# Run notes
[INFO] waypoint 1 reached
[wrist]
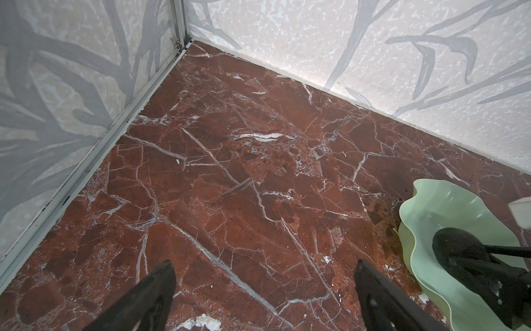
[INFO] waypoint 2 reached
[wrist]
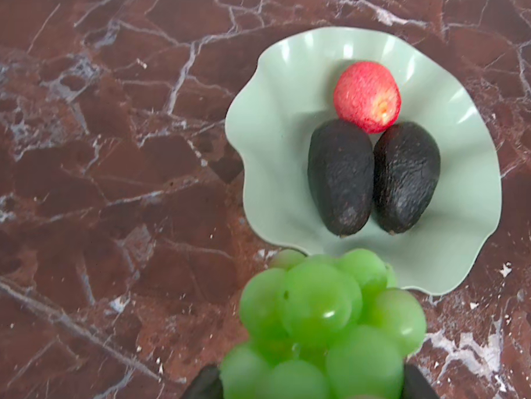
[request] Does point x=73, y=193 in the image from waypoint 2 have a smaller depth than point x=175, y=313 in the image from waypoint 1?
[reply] no
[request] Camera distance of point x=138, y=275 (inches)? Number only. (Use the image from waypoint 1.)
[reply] 9.2
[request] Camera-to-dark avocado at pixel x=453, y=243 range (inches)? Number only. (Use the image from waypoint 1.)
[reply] 11.1
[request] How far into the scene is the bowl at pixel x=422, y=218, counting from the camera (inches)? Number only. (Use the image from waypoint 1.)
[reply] 14.1
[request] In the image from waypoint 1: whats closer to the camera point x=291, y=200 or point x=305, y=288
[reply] point x=305, y=288
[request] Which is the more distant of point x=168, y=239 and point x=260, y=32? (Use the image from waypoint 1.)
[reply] point x=260, y=32
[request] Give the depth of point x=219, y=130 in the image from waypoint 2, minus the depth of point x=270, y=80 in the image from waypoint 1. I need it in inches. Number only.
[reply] -3.1
